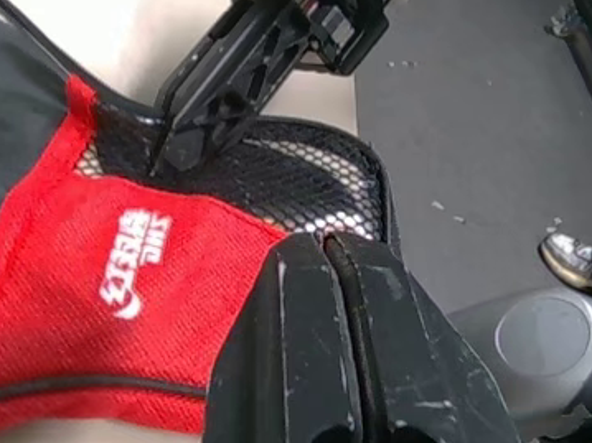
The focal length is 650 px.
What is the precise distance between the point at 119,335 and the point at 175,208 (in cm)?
4.4

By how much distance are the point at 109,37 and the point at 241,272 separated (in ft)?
0.45

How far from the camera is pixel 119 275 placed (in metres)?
0.18

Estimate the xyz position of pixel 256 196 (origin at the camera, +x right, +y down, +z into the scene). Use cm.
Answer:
(-1.3, -0.8, 21.3)

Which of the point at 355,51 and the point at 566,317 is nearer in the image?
the point at 355,51

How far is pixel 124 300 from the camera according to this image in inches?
6.82

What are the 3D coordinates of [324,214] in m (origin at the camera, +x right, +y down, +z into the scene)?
(0.009, -0.002, 0.214)

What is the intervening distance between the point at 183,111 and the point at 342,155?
5.8 cm

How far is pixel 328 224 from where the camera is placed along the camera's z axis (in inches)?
8.35

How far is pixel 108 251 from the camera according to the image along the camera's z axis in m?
0.18

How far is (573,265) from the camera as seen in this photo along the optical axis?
152.0cm

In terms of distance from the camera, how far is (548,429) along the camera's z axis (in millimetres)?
376

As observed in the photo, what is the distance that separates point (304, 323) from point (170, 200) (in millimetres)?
134

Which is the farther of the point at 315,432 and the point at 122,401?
the point at 122,401

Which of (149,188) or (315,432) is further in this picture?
(149,188)

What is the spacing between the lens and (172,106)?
21.2cm

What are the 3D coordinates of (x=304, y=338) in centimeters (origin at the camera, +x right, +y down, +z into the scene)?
(0.1, 1.2, 6.9)

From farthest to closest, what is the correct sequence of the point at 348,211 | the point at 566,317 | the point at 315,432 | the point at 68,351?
1. the point at 566,317
2. the point at 348,211
3. the point at 68,351
4. the point at 315,432

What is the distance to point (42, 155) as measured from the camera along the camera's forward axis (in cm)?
20.1

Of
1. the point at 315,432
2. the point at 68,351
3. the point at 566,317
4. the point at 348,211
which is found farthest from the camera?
the point at 566,317

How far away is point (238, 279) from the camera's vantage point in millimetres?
189
